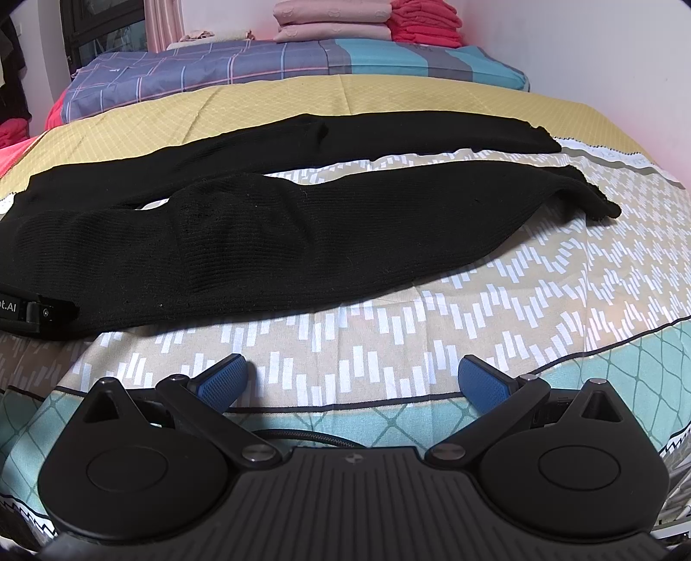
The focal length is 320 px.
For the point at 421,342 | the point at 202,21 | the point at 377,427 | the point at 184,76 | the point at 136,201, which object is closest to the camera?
the point at 377,427

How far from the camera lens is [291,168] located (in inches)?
11.91

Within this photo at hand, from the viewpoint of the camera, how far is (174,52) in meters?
0.969

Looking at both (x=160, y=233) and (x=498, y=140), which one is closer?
(x=160, y=233)

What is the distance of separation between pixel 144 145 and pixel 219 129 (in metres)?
0.123

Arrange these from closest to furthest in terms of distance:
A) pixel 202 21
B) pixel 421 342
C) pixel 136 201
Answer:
pixel 421 342 < pixel 136 201 < pixel 202 21

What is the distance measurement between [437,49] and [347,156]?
1137 millimetres

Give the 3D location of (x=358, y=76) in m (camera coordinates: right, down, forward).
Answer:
(0.018, -0.387, 0.521)

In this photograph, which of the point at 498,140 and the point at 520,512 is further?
the point at 498,140

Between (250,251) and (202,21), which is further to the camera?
(202,21)

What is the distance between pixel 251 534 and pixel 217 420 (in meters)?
0.037

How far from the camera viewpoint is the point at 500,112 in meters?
0.437

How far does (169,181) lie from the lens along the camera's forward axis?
11.68 inches

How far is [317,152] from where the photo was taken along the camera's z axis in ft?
1.033

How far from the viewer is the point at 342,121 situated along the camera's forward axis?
1.193ft

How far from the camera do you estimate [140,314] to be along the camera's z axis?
152 millimetres

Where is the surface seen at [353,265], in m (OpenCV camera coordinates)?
(0.002, -0.010, 0.187)

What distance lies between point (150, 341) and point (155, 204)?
0.180m

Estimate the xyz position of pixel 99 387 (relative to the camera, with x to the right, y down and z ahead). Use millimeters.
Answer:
(-73, 30, 70)

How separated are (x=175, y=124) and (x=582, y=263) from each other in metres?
0.544

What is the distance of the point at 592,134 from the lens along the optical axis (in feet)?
1.419

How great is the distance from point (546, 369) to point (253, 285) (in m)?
0.164

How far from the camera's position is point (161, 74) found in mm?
793
